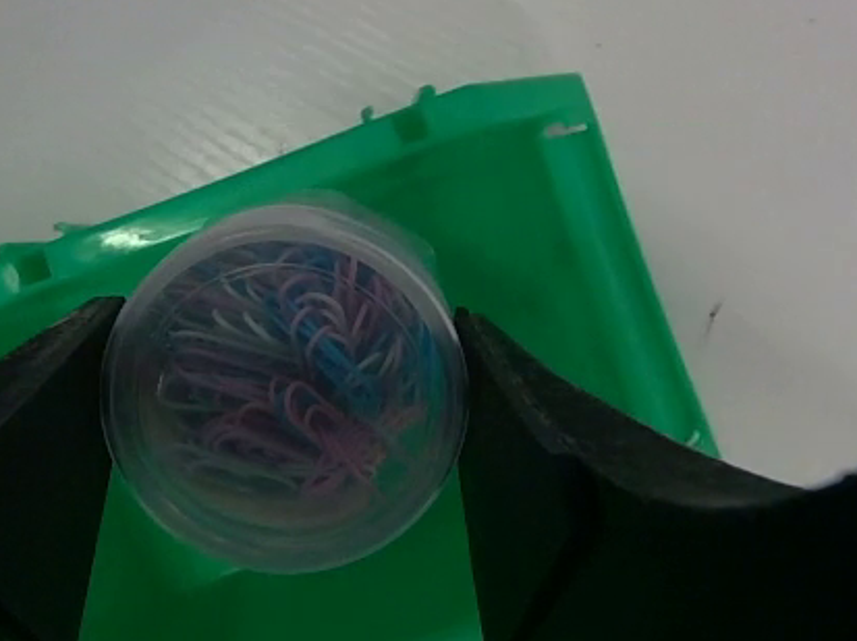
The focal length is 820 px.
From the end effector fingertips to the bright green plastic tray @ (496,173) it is 103 millimetres.
